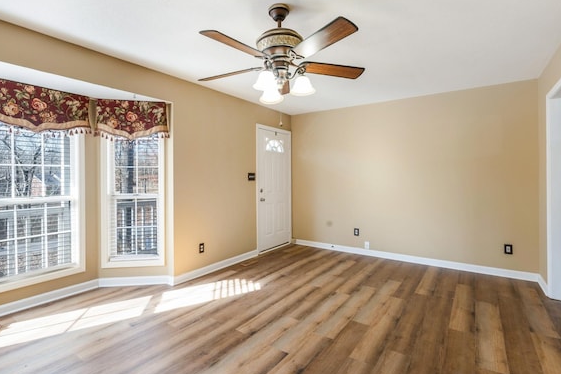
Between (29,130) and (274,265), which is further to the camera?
(274,265)

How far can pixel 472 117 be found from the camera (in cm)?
384

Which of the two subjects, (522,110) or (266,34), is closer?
(266,34)

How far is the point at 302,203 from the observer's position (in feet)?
17.6

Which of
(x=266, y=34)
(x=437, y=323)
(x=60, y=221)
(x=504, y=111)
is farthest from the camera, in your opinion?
(x=504, y=111)

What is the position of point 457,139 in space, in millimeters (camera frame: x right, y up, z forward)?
(2398, 650, 3948)

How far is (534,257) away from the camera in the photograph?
3.58 meters

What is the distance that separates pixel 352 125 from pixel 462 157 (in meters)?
1.63

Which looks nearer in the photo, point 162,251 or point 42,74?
point 42,74

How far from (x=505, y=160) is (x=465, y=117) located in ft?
2.37

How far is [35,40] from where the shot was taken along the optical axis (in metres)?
2.29

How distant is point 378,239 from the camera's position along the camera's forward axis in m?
4.60

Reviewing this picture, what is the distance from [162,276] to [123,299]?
1.70ft

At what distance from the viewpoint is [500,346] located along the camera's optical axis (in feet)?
7.40

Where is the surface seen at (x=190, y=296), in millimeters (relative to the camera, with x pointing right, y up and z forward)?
(-968, -1171, 3116)

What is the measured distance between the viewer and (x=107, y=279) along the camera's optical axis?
11.0 feet

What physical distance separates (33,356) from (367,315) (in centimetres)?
265

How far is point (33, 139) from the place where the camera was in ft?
9.35

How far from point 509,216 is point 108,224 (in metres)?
4.89

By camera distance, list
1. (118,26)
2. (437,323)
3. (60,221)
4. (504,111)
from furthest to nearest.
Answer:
1. (504,111)
2. (60,221)
3. (437,323)
4. (118,26)

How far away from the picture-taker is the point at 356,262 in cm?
431

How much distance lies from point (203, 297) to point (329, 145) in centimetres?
317

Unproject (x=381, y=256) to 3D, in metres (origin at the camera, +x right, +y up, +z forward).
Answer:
(1.56, -1.07, 4.56)
